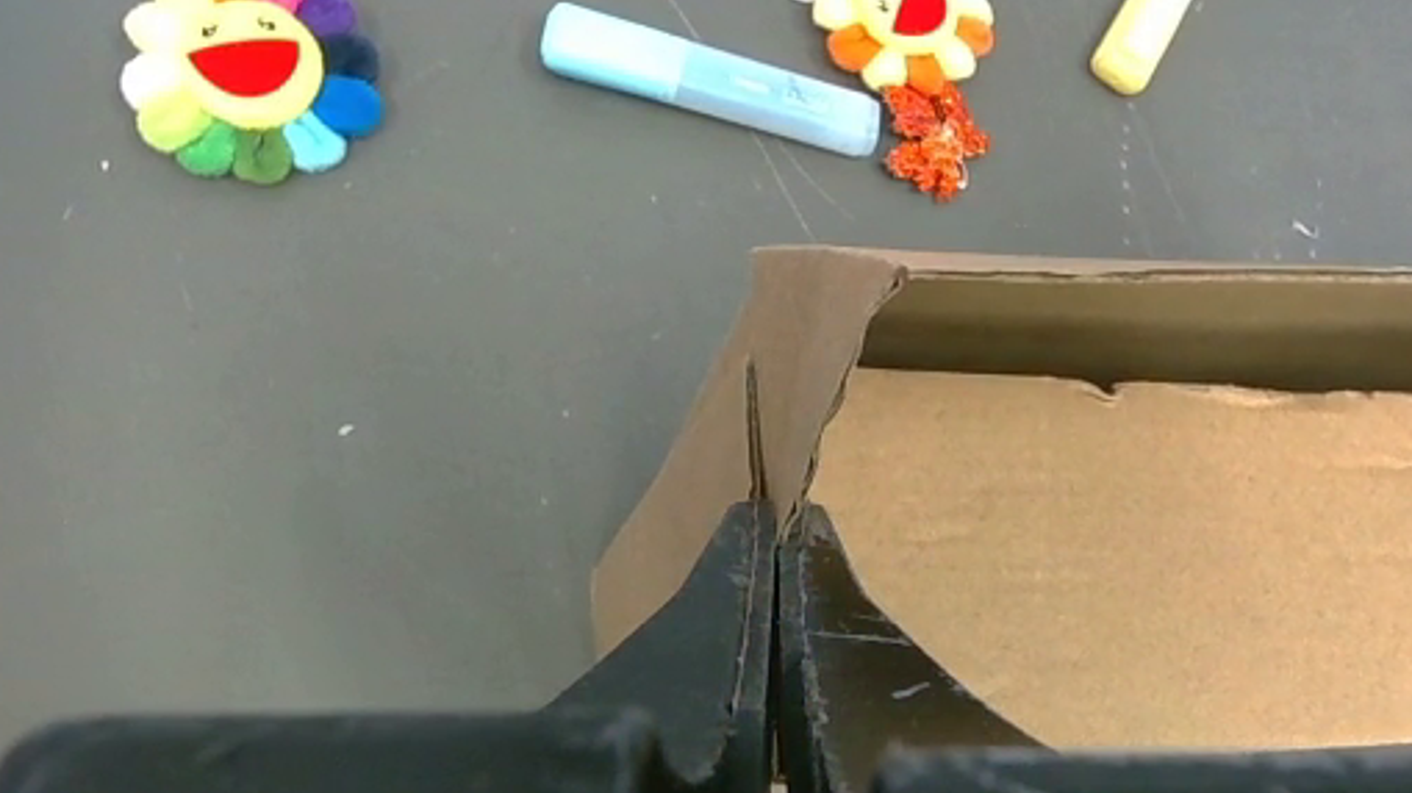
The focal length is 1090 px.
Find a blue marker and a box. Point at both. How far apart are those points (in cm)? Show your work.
Blue marker: at (586, 45), depth: about 35.3 cm
Box: at (1180, 508), depth: about 17.2 cm
Offset in the image plane: about 18.2 cm
Depth offset = 35.3 - 17.2 = 18.1 cm
Straight-line distance = sqrt(offset in the image plane^2 + depth offset^2) = sqrt(18.2^2 + 18.1^2) = 25.7 cm
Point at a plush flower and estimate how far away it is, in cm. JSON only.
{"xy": [248, 84], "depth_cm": 31.9}
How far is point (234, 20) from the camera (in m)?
0.321
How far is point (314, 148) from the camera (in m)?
0.329
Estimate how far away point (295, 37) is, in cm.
32.6
